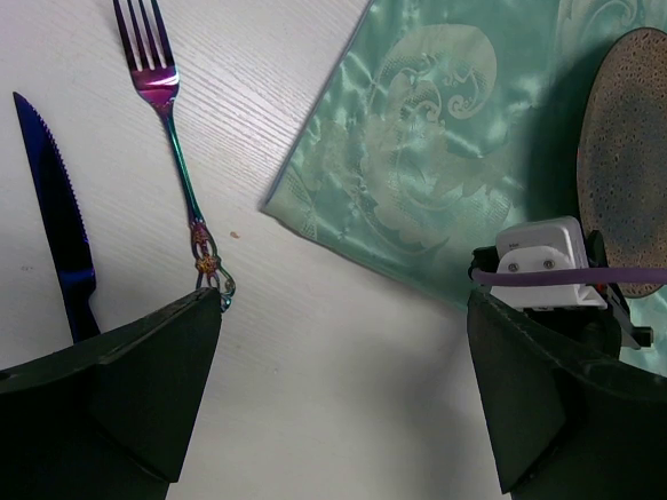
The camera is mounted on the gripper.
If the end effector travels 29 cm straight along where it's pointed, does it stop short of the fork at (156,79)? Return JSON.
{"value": false}

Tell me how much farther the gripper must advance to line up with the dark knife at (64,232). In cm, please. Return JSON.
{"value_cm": 9.1}

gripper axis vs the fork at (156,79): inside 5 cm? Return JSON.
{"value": false}

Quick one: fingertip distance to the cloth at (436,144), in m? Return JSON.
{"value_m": 0.235}

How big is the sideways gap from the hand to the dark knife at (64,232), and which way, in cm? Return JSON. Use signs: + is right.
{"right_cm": -16.9}

